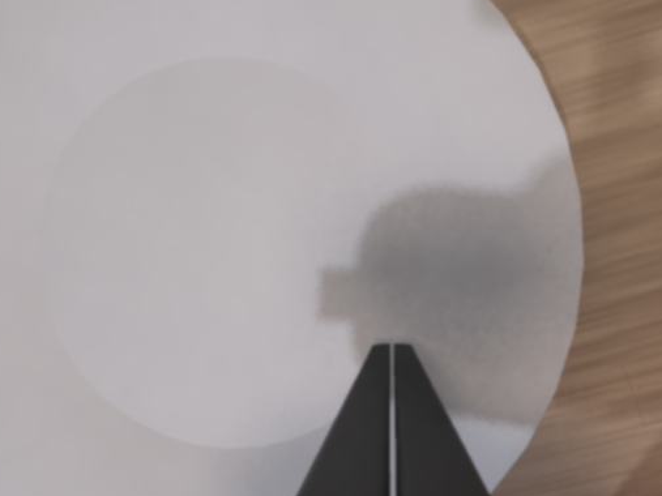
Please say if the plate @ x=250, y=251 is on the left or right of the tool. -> left
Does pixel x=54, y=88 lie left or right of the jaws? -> left
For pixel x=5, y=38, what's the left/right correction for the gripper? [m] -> left 0.116 m
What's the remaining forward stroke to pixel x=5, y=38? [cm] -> ~3.8 cm
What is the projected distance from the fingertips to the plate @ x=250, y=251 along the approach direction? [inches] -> ~0.8 in
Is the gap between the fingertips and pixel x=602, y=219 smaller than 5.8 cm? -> no
